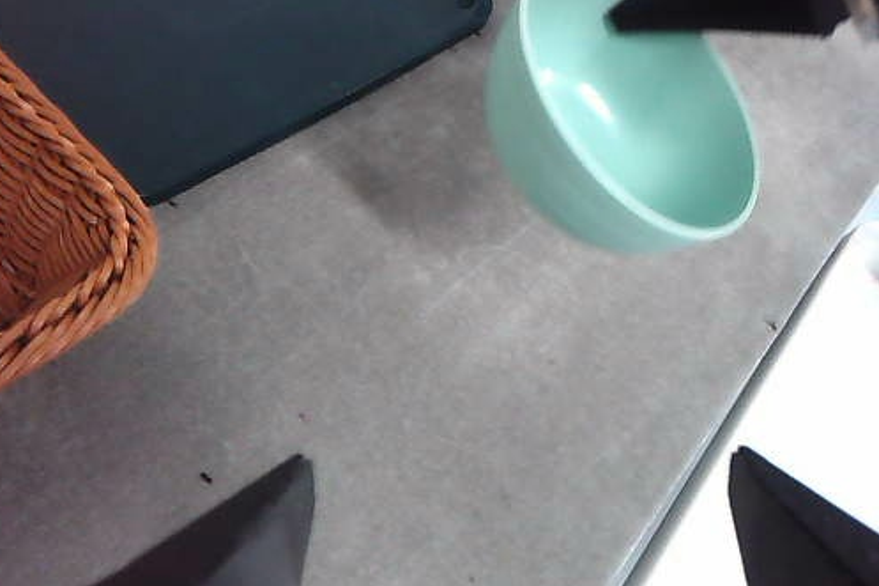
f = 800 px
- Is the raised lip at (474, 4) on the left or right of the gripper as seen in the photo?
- Left
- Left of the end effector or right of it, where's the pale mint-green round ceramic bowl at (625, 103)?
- Right
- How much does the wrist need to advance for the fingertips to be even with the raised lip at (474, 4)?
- 408 mm
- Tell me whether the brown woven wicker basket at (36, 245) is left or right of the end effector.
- Left
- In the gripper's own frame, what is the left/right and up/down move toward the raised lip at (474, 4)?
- 31 mm to the left and 57 mm up
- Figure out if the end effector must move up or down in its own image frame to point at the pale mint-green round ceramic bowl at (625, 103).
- Up
